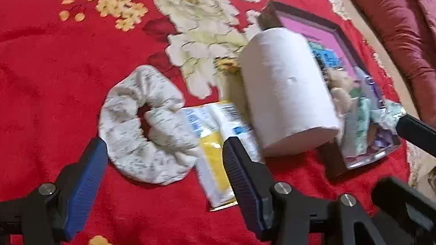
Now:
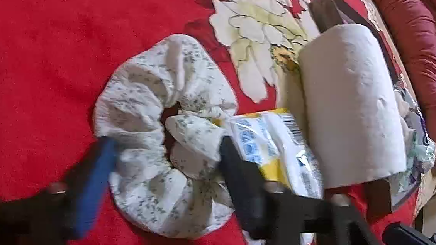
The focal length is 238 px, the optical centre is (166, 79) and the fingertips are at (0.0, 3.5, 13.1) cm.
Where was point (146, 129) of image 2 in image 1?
[129, 119]
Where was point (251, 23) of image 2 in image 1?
[198, 46]
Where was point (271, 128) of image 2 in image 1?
[211, 112]
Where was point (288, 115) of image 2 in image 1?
[228, 104]
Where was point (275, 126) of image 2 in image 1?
[215, 111]
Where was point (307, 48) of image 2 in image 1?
[241, 54]
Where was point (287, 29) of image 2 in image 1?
[231, 44]
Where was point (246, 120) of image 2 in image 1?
[191, 109]
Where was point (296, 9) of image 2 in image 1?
[243, 25]
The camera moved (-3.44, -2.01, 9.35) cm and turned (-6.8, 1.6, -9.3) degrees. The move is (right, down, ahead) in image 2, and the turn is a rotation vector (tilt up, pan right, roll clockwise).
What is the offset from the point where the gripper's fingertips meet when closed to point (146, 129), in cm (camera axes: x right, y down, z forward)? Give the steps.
Match in image 1: (129, 119)
Lens distortion: small
Without the rotation = (129, 119) rotated by (6.8, -1.6, 9.3) degrees = (119, 84)
Parallax in y = 84 - 129 = -45 px
Pixels from centre = 84 - 79 = 5 px
Depth = (focal length · move down - pixels from centre · move ahead) / parallax = (238 · (-2.01) - 5 · 9.35) / (-45) = (-478.38 - 46.75) / (-45) = -525.13 / (-45) = 11.7 cm
Right of the camera = (x - centre x) · depth / focal length = (146 - 166) · 11.7 / 238 = -1.0 cm
Down from the camera = (y - centre y) · depth / focal length = (129 - 79) · 11.7 / 238 = 2.5 cm
Offset = (right, down, depth) - fingertips = (-1.0, 2.5, 11.7) - (0.0, 3.5, 13.1) = (-1.0, -1.0, -1.4) cm
Between the fingers? maybe
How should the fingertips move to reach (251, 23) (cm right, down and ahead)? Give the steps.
Match in image 1: (198, 46)
Lens distortion: too large to triangulate
Estimated depth ≈ 20.3 cm
Right of the camera ≈ 7.7 cm
Down from the camera ≈ -5.1 cm
Offset = (right, down, depth) - fingertips = (7.7, -5.1, 20.3) - (0.0, 3.5, 13.1) = (7.7, -8.6, 7.2) cm
Between the fingers? no
